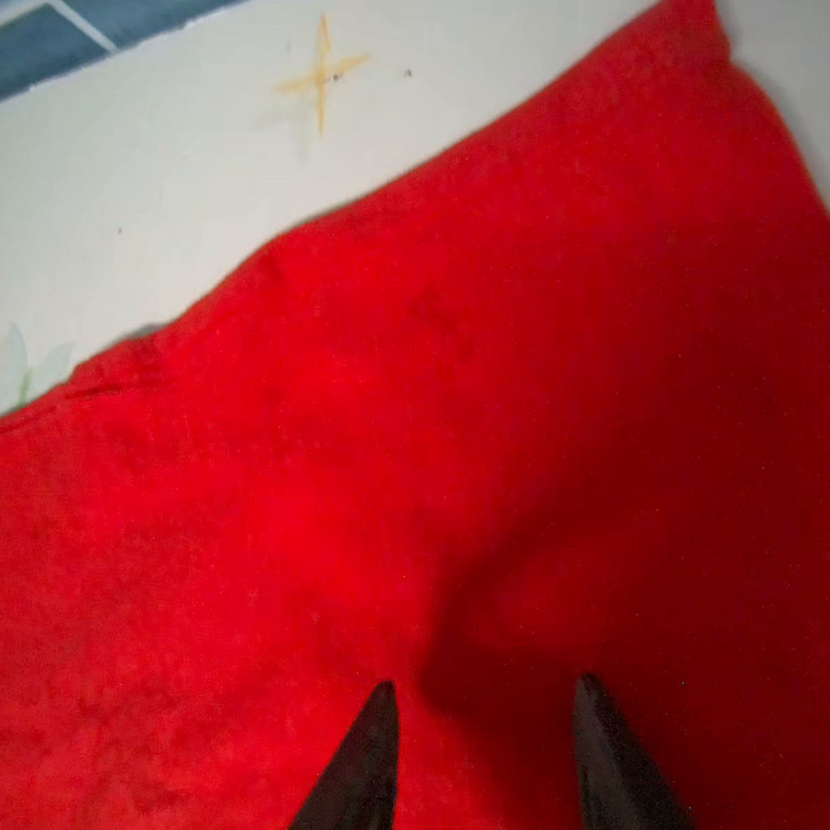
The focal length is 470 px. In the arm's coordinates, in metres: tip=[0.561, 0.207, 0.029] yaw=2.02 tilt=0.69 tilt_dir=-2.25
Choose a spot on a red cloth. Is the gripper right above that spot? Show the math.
Red cloth: at (507, 445)
Spot straight below the gripper: (485, 681)
Error right in the image ~ 0.006 m
Error up in the image ~ 0.048 m
Image right, in the arm's axes = (cos(yaw), sin(yaw)) = (cos(2.02), sin(2.02)) = (-0.434, 0.901)
Image up, in the arm's axes = (-sin(yaw), cos(yaw)) = (-0.901, -0.434)
Move = error right * image right + error up * image up = 0.006 * (-0.434, 0.901) + 0.048 * (-0.901, -0.434) = (-0.046, -0.015) m
New position = tip + move = (0.561, 0.207) + (-0.046, -0.015) = (0.515, 0.192) m
Distance to move = sqrt((-0.046)**2 + (-0.015)**2) = 0.048 m
Lined up (within 0.02 m)? 0.048 >= 0.02, so no
